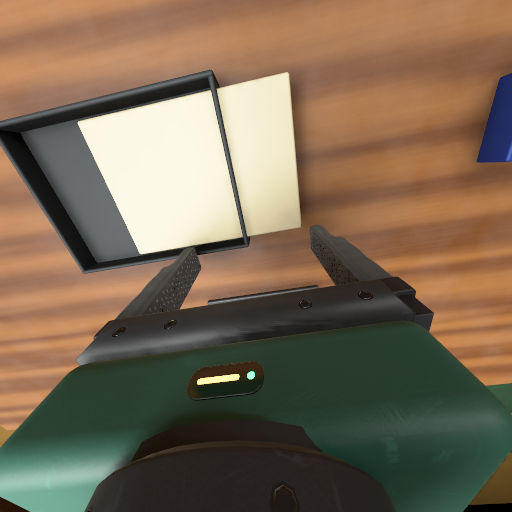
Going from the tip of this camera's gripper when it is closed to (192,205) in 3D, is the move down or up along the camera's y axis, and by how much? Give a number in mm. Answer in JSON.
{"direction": "up", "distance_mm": 38}

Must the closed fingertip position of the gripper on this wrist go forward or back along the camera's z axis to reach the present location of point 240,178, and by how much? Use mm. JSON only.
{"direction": "back", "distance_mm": 22}

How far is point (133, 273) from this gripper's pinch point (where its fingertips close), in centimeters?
15.4

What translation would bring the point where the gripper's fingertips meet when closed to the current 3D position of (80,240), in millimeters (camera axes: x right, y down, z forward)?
(-182, -9, 15)

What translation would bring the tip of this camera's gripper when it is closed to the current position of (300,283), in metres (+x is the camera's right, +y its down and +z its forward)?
(0.058, 0.041, 0.049)

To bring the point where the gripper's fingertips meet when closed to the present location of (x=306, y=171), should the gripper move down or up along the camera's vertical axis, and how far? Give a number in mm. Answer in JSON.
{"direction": "up", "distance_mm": 73}

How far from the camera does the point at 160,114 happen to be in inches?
5.71

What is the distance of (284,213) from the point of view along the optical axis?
176 millimetres

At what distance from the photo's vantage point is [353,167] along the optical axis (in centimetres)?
17.9

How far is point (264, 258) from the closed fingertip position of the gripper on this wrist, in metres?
0.038

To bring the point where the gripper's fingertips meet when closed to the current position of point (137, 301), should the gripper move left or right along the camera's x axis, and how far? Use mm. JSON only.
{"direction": "left", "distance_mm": 66}

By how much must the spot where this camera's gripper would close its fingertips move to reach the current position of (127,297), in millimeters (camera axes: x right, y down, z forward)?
(-162, 61, 60)

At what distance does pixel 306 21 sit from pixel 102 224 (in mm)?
246

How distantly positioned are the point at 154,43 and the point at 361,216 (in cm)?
22.9

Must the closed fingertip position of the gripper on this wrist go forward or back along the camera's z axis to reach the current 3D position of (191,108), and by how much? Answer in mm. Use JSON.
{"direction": "back", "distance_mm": 42}

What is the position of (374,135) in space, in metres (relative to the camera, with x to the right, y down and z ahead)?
(0.105, -0.107, 0.168)

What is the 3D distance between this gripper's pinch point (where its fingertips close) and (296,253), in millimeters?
59

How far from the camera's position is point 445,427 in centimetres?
3.4

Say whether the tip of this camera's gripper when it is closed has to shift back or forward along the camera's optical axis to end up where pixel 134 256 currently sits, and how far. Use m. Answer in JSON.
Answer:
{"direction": "forward", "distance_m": 0.026}

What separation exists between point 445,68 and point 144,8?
0.231 m
